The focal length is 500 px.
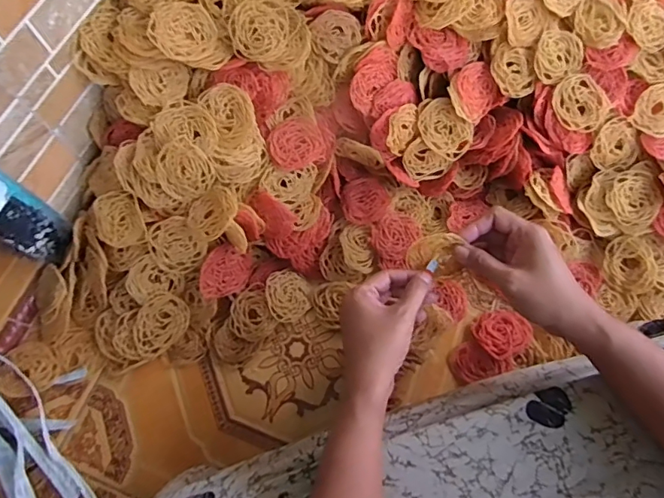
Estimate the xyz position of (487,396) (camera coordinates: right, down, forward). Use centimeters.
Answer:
(14.2, 13.2, 45.9)

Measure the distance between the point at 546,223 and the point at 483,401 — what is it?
23.5 centimetres

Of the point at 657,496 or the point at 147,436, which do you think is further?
the point at 147,436

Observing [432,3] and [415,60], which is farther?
[415,60]

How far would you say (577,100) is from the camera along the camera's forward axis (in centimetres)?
55.0

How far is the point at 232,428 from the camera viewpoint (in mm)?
568

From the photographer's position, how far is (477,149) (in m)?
0.583

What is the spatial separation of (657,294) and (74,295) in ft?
2.204

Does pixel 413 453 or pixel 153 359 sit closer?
pixel 413 453

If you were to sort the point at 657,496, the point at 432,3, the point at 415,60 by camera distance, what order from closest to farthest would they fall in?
the point at 657,496 → the point at 432,3 → the point at 415,60

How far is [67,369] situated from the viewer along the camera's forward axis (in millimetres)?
598

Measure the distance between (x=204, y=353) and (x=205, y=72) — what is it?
31.6cm

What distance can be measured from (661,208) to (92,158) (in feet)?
2.172

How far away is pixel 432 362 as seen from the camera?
22.17 inches

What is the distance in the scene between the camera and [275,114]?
0.559m

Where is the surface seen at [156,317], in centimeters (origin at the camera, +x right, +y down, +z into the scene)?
(-19.8, 7.6, 58.9)

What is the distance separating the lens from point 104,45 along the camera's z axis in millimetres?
528

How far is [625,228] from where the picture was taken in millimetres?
569

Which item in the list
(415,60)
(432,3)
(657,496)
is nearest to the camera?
(657,496)

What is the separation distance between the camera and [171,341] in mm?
595

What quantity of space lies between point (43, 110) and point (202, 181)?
0.572ft

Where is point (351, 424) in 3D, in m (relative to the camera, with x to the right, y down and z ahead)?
(0.016, 0.135, 0.401)

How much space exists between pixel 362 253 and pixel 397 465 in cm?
24.3
